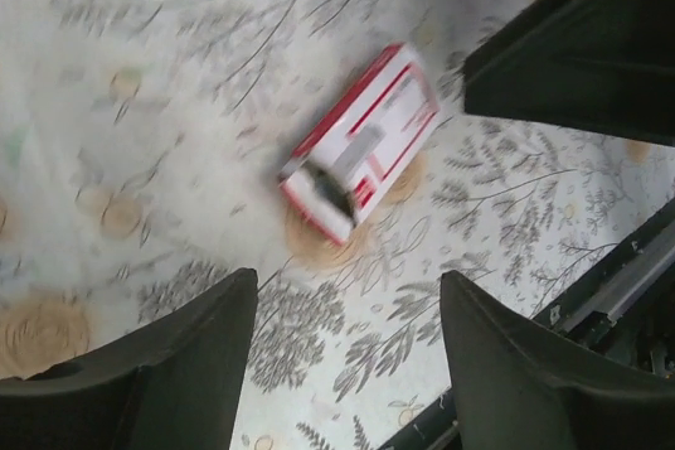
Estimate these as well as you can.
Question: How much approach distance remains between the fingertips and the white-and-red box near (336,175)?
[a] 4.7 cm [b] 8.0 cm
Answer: a

